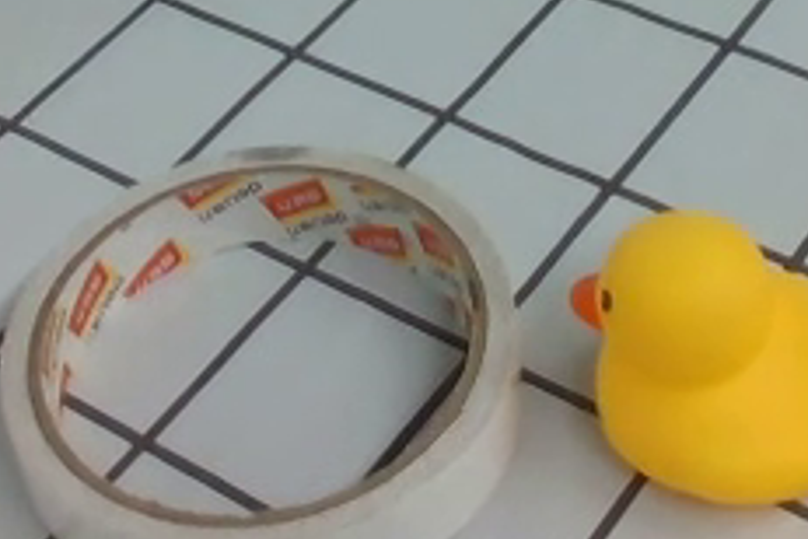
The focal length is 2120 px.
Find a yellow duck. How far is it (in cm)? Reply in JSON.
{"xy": [729, 358], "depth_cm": 35.9}
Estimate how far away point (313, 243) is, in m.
0.421
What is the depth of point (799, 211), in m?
0.417
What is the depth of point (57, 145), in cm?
45.2
